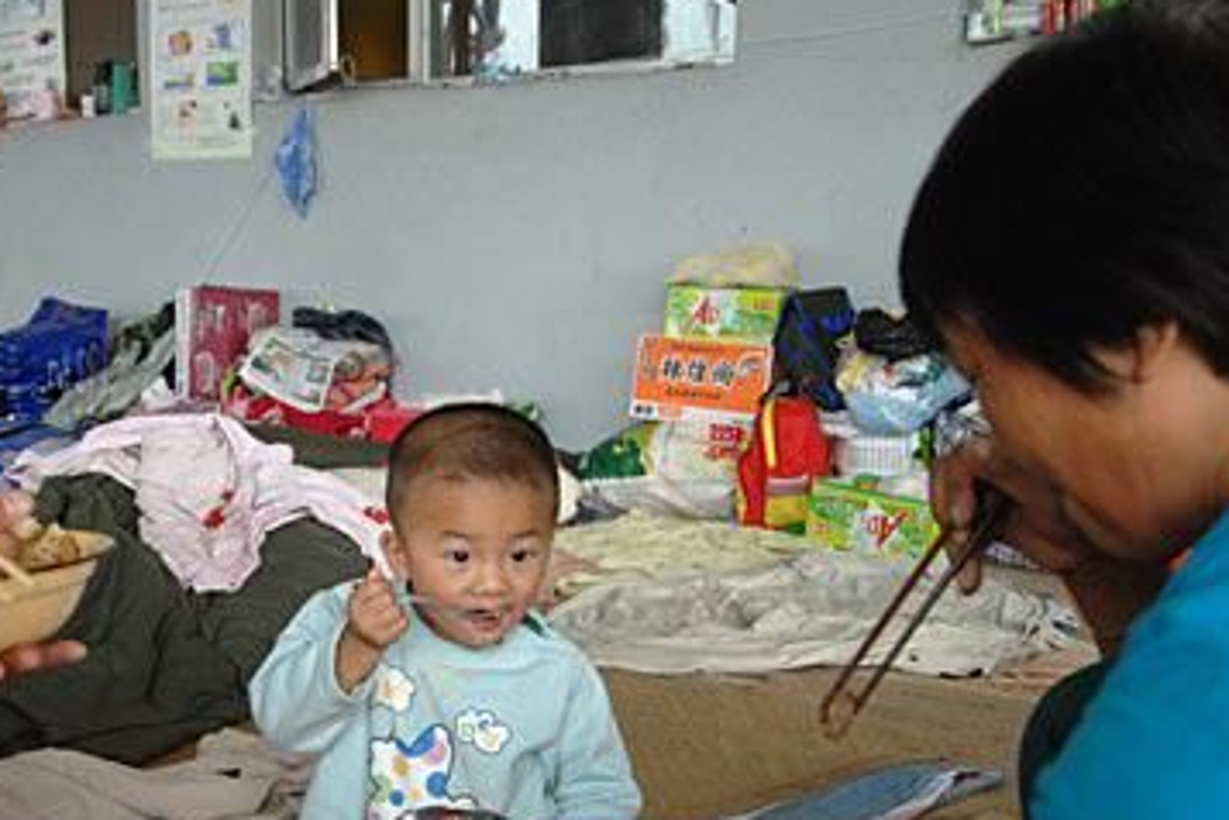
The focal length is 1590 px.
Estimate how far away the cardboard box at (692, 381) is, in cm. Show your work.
Endpoints: (633, 370), (771, 385)
Actual size ~ 34.7 cm
Apparent size = sqrt((771 - 633)**2 + (385 - 370)**2) = 139 px
Distance from the camera = focal length * actual size / apparent size = 1590 * 34.7 / 139 = 396.9 cm
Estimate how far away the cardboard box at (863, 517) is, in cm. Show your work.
Endpoints: (806, 510), (939, 526)
Actual size ~ 30.4 cm
Apparent size = sqrt((939 - 806)**2 + (526 - 510)**2) = 134 px
Distance from the camera = focal length * actual size / apparent size = 1590 * 30.4 / 134 = 360.7 cm
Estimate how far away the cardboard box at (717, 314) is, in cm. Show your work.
Endpoints: (664, 309), (780, 318)
Actual size ~ 28.8 cm
Apparent size = sqrt((780 - 664)**2 + (318 - 309)**2) = 116 px
Distance from the camera = focal length * actual size / apparent size = 1590 * 28.8 / 116 = 394.8 cm
